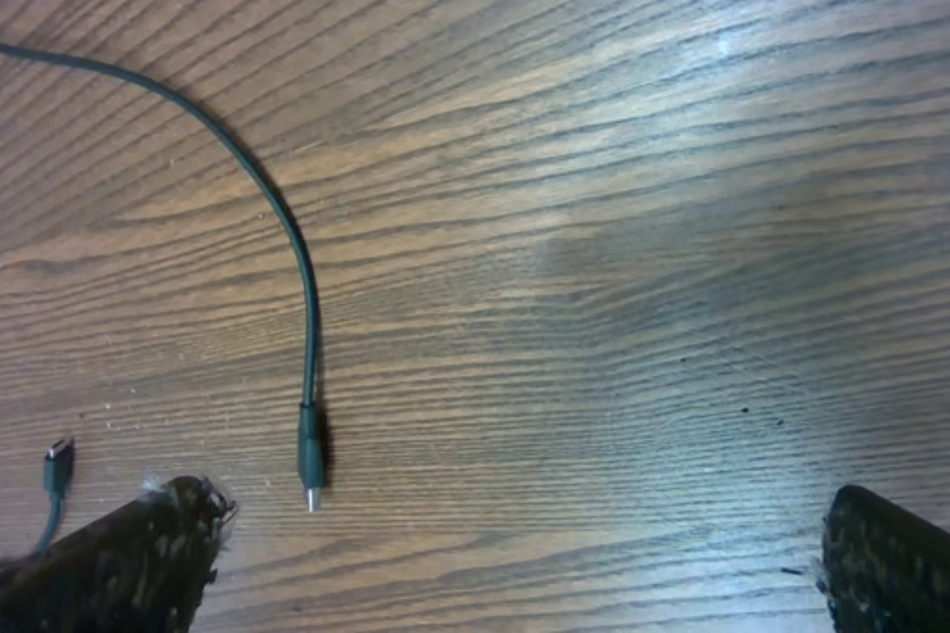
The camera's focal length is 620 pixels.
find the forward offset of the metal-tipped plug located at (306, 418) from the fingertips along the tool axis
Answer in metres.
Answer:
0.136
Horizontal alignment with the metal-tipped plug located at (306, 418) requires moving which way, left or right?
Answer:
left
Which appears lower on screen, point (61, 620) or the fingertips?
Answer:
point (61, 620)
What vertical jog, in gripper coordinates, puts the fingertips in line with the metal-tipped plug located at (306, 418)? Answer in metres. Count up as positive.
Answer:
-0.083
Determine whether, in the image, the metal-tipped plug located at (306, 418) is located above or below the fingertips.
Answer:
above
